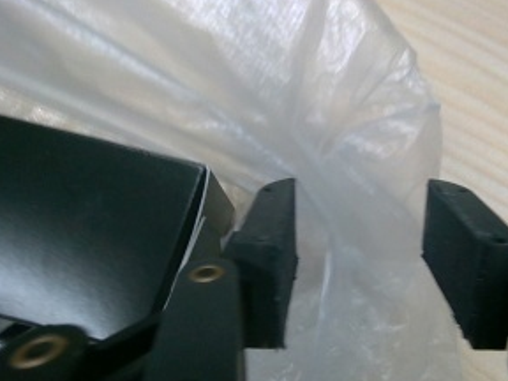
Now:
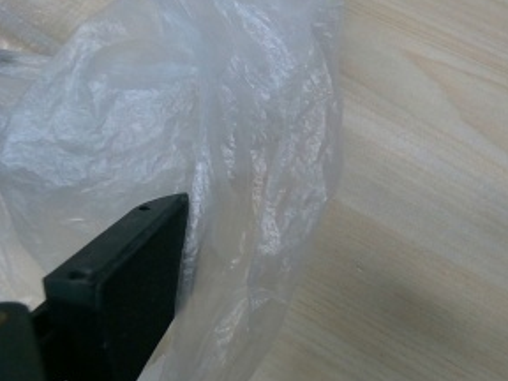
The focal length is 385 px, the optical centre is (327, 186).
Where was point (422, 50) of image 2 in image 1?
hidden
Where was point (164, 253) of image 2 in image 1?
on the gripper
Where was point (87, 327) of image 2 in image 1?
on the gripper
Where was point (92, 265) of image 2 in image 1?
on the gripper
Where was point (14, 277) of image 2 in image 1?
out of view
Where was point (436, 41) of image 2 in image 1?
hidden
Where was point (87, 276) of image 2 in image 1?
on the gripper
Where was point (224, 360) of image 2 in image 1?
out of view
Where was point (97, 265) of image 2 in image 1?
on the gripper
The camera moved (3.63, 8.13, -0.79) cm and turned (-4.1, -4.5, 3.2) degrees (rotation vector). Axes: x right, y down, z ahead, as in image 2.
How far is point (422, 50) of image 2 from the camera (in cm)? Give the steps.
Same point in image 1: hidden, so can't triangulate
Depth ≈ 16.2 cm
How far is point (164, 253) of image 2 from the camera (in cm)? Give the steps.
Same point in image 1: it moves with the camera, so can't triangulate
Depth ≈ 8.3 cm
